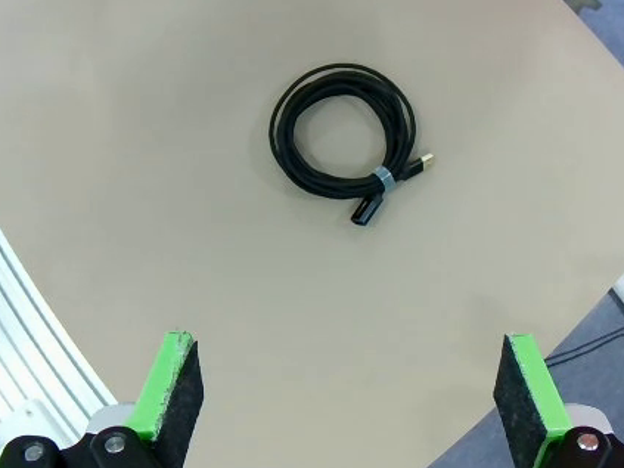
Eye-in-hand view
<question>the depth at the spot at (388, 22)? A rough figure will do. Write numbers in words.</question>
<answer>Four hundred ninety-one millimetres.</answer>
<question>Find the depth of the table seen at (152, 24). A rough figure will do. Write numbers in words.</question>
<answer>Four hundred ninety-one millimetres.</answer>
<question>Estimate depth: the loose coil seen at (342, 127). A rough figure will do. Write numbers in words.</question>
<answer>Four hundred seventy-nine millimetres.</answer>
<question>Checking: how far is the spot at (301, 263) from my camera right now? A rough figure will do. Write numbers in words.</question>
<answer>Four hundred sixty-five millimetres.</answer>
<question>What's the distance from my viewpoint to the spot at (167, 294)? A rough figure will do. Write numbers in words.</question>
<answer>Four hundred sixty-one millimetres.</answer>
